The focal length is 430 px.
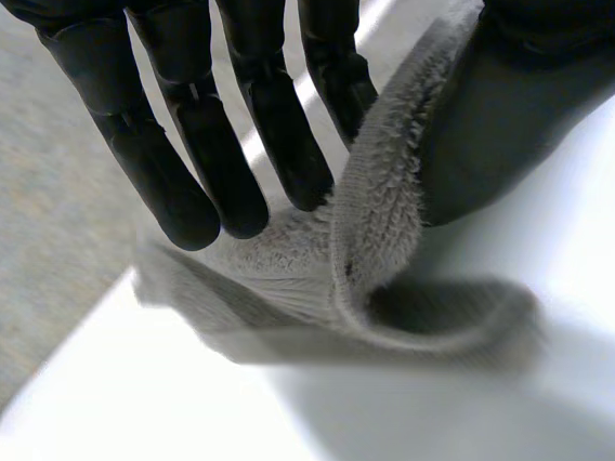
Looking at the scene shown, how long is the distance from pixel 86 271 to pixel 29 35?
0.992 feet

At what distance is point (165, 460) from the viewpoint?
0.229m

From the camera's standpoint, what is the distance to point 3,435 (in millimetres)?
471

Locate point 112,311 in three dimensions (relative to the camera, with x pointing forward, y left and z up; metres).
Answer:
(0.511, 0.236, -0.098)

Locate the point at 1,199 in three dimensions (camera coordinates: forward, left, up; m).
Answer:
(0.527, 0.379, 0.038)

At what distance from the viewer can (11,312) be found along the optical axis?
1.786 ft

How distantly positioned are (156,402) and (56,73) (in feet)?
1.517

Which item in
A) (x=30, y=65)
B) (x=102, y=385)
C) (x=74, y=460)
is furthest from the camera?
(x=30, y=65)

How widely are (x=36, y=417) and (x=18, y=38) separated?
0.440 metres

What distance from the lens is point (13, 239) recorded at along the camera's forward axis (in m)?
0.537

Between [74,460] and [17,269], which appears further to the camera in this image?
[17,269]

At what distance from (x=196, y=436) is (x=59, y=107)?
1.612 feet

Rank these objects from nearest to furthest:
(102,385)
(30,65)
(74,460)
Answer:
(74,460), (102,385), (30,65)

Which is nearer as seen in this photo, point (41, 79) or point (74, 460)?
point (74, 460)

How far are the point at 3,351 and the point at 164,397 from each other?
40.4cm

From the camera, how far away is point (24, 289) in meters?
0.549

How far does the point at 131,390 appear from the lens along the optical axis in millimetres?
320

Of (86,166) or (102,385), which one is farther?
(86,166)

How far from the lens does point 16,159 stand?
1.738ft

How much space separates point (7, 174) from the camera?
0.527 m

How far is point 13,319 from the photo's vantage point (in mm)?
547

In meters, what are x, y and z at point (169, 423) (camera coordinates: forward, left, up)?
(0.251, 0.083, -0.116)

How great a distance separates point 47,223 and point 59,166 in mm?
76
